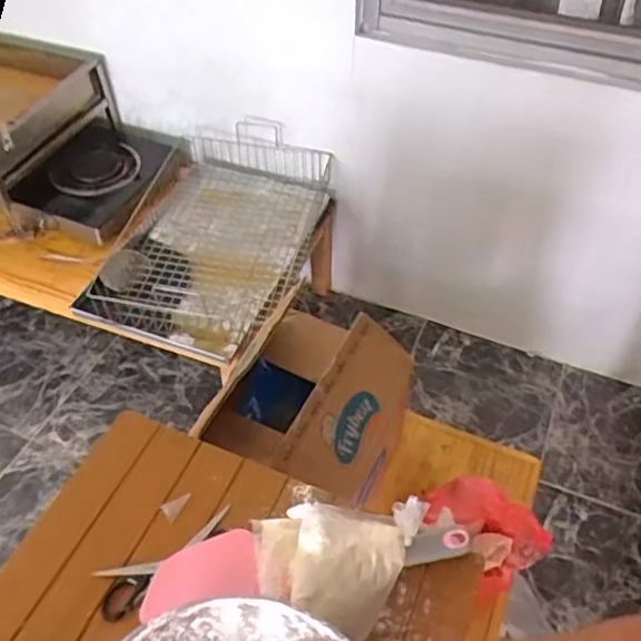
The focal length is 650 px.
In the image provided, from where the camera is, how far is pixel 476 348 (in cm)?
174.3

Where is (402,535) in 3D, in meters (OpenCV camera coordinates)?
(0.077, 0.203, 0.618)

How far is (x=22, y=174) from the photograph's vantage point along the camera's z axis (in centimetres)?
149.2

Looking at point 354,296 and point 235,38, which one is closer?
point 235,38

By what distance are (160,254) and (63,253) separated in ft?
0.801

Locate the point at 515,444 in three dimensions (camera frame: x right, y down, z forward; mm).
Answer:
(474, 301, 1590)

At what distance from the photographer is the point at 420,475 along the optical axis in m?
1.169

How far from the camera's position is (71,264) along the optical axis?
1.533 meters

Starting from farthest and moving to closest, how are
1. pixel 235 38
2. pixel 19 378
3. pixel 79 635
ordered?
pixel 19 378
pixel 235 38
pixel 79 635

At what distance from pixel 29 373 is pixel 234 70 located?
92.3cm

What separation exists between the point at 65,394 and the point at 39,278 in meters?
0.326

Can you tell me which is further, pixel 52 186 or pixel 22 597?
pixel 52 186

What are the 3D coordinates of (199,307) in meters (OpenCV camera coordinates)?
(-0.249, -0.026, 1.351)

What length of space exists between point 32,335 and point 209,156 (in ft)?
2.249

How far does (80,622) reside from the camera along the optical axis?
24.52 inches

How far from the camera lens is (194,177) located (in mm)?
1670

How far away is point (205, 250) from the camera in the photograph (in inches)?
59.13

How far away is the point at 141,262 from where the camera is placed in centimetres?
146.4

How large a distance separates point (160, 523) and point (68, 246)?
40.71 inches

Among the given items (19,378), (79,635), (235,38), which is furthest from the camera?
(19,378)

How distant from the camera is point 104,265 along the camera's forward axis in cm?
142.6

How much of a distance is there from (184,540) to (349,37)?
1.088 meters

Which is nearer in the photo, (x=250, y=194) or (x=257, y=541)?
(x=257, y=541)
